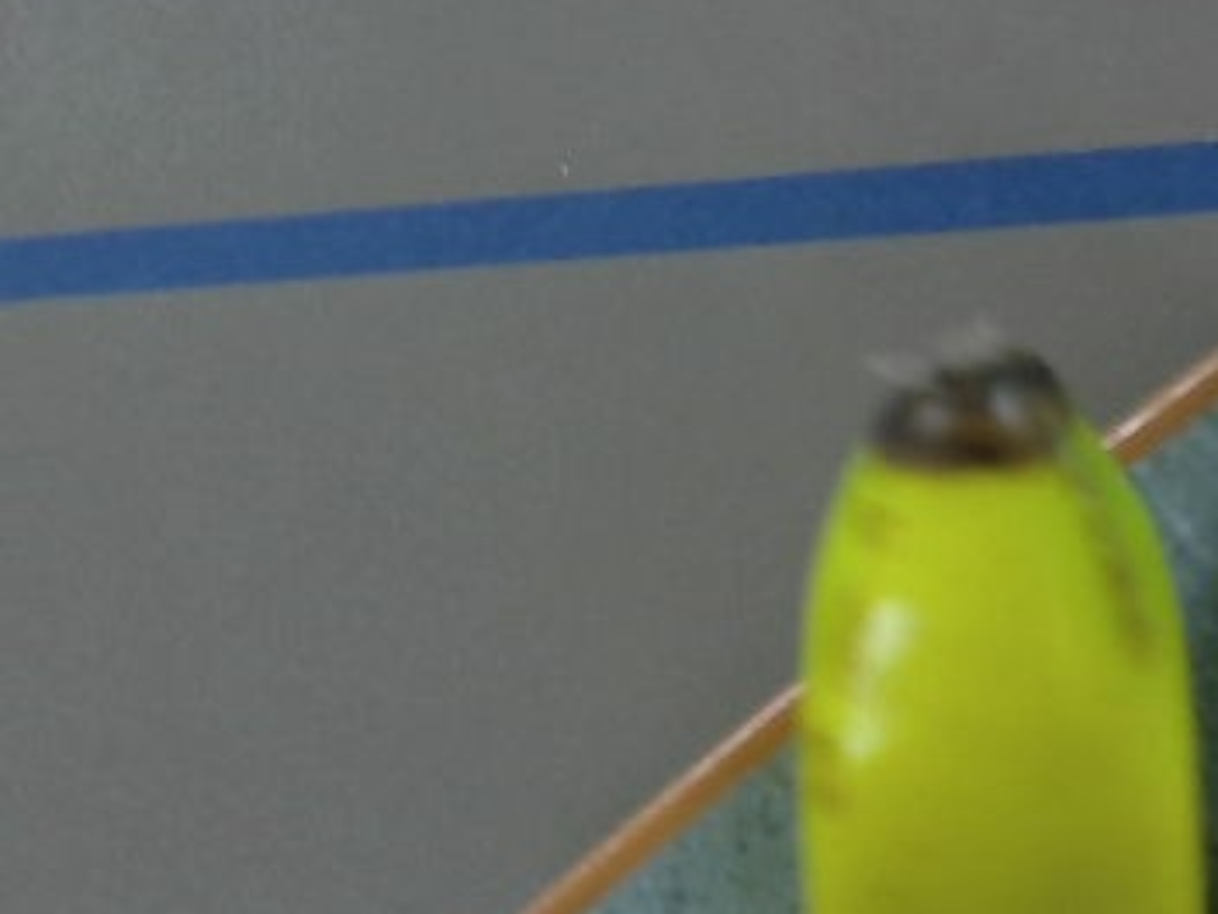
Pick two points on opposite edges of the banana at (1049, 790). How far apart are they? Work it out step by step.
True size ≈ 3.7 cm
Opposite edges: (799, 800), (1200, 785)
Apparent size = √((1200 − 799)² + (800 − 785)²) = 401 px
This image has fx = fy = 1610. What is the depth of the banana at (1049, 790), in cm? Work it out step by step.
Depth = focal length × true size / apparent size = 1610 × 3.7 / 401 = 14.9 cm
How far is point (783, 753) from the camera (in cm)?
17.7
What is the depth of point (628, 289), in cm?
24.0
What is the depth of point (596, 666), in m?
0.236
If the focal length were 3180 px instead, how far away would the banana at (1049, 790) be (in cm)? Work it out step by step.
Depth = focal length × true size / apparent size = 3180 × 3.7 / 401 = 29.3 cm
